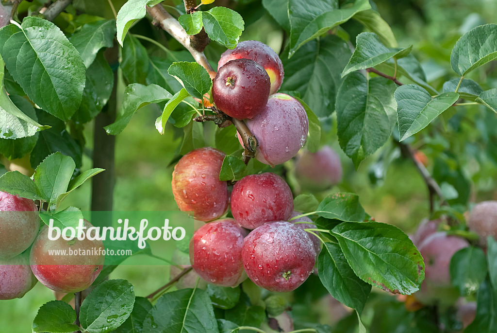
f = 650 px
the green leaf at x=381, y=255 camera distance: 63 cm
the apple at x=201, y=184 camera distance: 65 cm
the leaf with water droplets at x=107, y=306 camera distance: 63 cm
point x=300, y=242 camera distance: 60 cm
